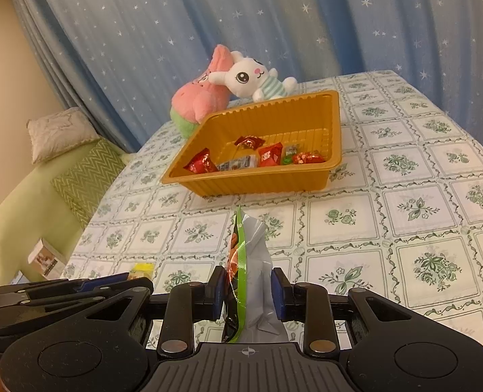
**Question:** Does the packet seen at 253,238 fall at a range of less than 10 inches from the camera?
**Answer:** Yep.

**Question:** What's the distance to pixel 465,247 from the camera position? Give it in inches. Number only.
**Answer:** 7.3

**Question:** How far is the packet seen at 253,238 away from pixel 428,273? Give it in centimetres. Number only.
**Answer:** 19.0

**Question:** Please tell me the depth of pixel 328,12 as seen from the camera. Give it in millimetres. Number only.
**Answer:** 569

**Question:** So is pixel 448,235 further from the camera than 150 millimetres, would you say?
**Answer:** Yep.

